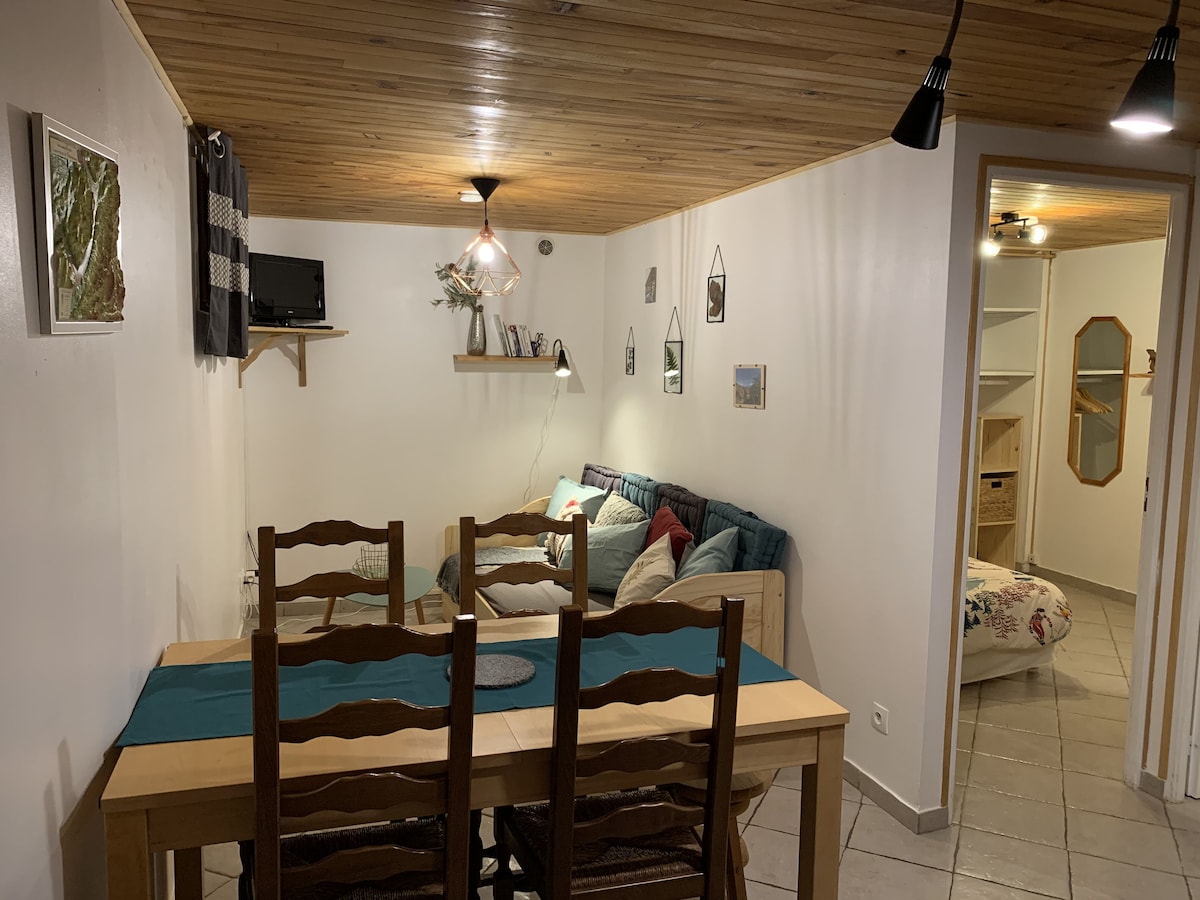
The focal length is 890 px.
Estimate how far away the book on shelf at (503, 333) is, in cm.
576.6
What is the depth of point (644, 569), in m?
3.89
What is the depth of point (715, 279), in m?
4.39
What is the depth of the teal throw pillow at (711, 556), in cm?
376.8
